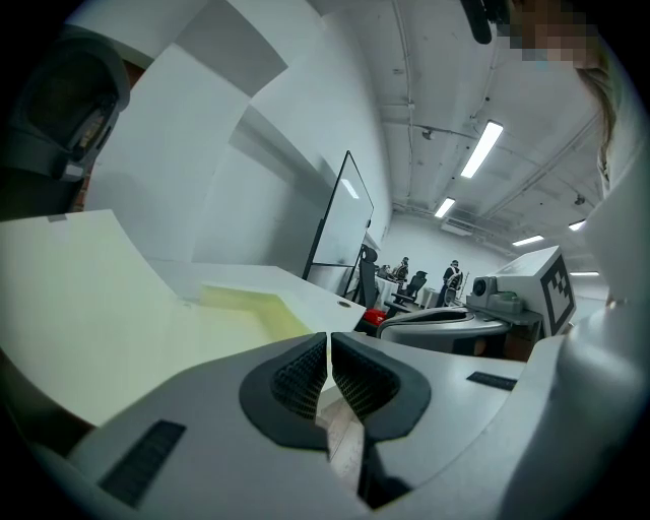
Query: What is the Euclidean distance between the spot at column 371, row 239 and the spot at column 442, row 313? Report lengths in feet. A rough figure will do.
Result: Around 11 feet, point to point.
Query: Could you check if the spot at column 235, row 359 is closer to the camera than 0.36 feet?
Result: yep
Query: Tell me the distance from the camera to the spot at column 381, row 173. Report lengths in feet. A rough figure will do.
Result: Maybe 8 feet.
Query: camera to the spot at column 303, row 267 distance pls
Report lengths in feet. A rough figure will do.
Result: About 5 feet from the camera.
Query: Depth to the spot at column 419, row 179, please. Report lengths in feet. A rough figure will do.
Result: It's 10 feet away.
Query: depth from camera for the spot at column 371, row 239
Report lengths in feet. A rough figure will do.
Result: 11 feet from the camera.
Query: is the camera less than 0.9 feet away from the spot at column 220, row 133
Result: nope
